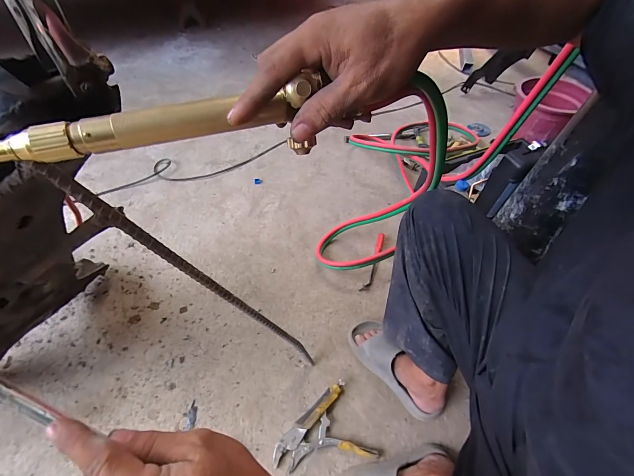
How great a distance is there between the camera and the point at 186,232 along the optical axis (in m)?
1.003

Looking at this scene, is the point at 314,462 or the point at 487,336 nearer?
the point at 487,336

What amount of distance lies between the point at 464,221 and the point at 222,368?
25.59 inches

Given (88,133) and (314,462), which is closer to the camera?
(88,133)

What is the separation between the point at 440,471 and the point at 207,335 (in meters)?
0.602

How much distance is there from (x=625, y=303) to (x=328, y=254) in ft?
2.548

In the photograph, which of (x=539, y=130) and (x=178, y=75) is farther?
(x=178, y=75)

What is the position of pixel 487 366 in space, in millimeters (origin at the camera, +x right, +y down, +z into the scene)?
(262, 197, 472)

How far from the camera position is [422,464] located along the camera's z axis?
612 millimetres

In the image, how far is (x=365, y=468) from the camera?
639 millimetres

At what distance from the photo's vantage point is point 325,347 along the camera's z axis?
807 mm

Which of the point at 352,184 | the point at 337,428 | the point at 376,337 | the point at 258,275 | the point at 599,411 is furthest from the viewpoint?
the point at 352,184

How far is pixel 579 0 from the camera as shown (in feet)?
0.879

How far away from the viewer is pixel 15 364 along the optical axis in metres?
0.755

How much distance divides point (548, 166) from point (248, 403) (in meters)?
0.821

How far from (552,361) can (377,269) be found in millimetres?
639

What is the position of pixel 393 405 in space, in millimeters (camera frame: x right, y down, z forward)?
(182, 400, 732)

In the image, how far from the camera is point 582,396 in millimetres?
237

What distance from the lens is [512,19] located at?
0.264 meters

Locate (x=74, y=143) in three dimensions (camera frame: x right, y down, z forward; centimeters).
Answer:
(-17.5, -6.8, 22.2)

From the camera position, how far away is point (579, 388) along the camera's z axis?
241mm

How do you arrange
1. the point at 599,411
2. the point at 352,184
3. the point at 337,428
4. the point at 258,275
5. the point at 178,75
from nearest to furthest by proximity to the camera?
1. the point at 599,411
2. the point at 337,428
3. the point at 258,275
4. the point at 352,184
5. the point at 178,75

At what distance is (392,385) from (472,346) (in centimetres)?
27.3
